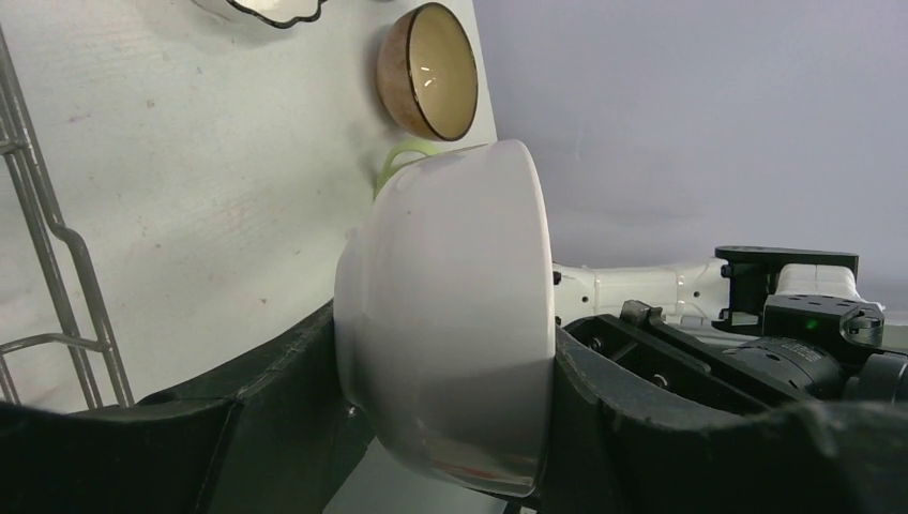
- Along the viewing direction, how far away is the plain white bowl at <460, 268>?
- 10.5cm
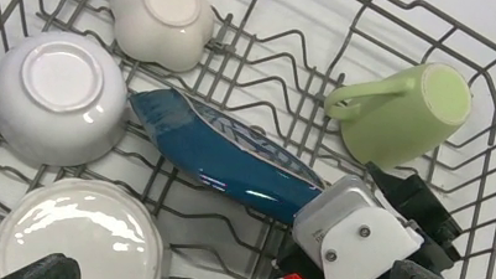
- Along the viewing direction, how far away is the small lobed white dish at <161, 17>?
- 46.3cm
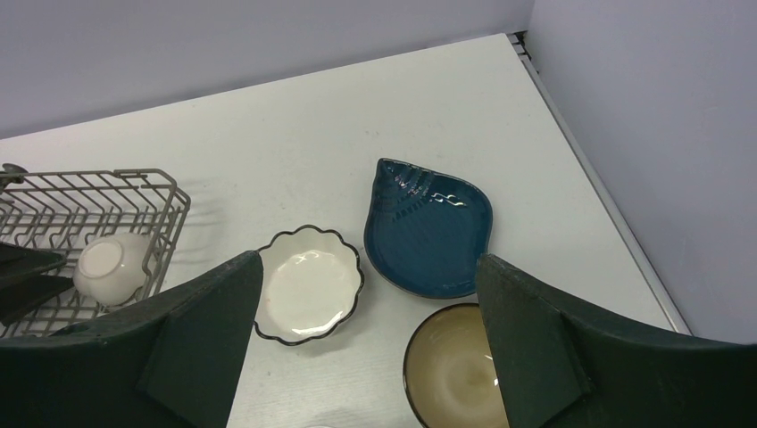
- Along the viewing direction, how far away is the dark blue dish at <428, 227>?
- 48.2cm
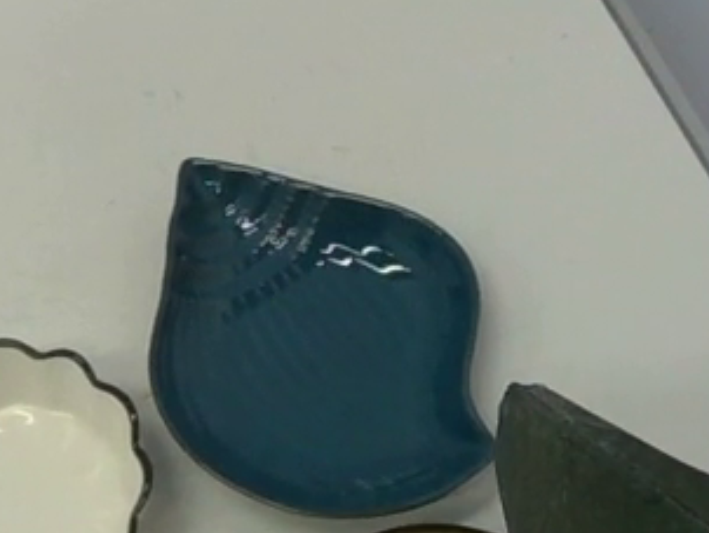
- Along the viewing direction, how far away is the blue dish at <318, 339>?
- 48.7cm
